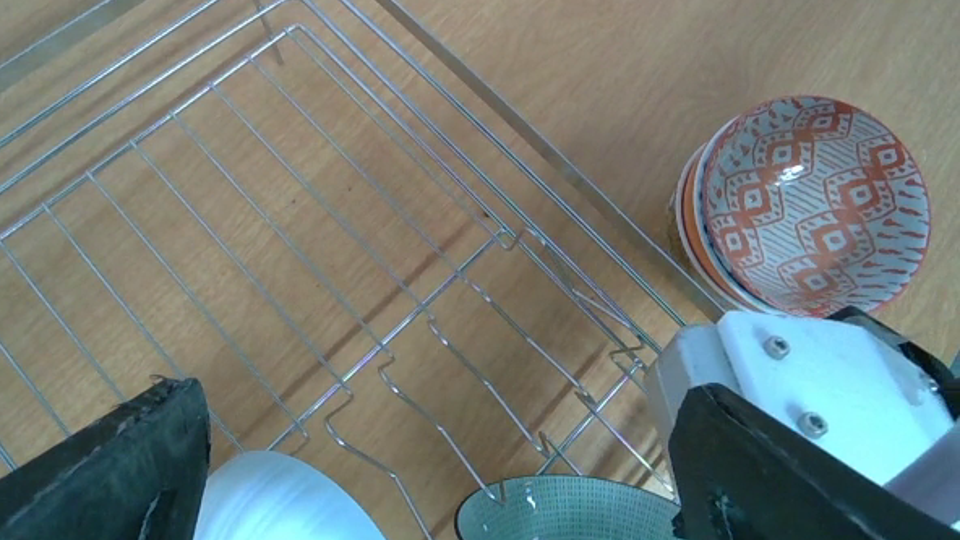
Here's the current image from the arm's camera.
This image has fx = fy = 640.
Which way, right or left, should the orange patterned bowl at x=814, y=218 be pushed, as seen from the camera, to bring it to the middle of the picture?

Left.

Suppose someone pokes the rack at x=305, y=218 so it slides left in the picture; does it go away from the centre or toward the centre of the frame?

Away from the centre.

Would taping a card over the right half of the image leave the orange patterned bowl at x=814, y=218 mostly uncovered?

No.

